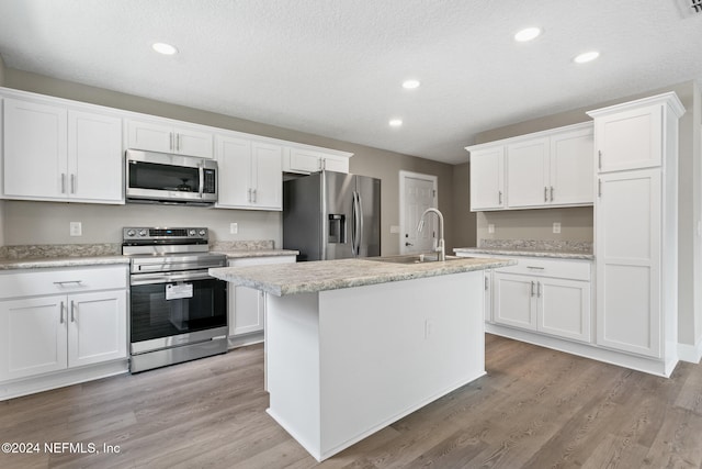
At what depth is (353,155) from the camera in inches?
189

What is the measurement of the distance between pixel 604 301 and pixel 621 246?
0.49 metres

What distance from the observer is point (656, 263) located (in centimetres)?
261

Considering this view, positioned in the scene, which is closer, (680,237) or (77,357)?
(77,357)

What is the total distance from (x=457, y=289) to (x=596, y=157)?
1834mm

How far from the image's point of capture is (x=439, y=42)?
2.29m

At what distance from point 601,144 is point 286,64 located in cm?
273

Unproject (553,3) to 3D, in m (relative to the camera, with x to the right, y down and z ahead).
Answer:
(1.15, -1.30, 1.90)

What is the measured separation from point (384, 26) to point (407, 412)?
2.40 meters

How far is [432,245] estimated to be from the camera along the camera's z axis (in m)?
6.15

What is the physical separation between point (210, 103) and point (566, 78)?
3275 mm

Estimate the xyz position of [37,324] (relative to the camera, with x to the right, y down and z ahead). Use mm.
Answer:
(-2156, 619, 2314)

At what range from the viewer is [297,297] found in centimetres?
177

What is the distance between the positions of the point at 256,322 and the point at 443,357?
1921mm

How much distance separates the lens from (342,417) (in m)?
1.74

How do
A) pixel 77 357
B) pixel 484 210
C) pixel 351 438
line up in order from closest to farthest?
pixel 351 438 < pixel 77 357 < pixel 484 210

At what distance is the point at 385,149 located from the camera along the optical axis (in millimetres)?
5324

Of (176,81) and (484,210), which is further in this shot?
(484,210)

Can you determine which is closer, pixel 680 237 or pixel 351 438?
pixel 351 438

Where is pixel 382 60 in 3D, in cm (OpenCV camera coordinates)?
(24, -131, 255)

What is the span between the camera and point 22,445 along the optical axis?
5.82 feet

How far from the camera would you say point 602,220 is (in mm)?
2885

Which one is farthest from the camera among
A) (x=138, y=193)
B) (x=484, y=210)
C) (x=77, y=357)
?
(x=484, y=210)
